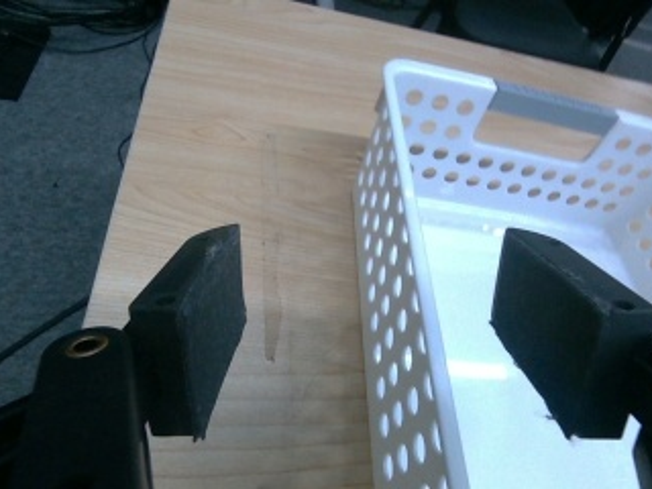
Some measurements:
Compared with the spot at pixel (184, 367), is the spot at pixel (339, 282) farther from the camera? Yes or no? Yes
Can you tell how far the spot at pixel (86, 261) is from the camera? Approximately 82.6cm
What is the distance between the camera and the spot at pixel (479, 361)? Approximately 22.5cm
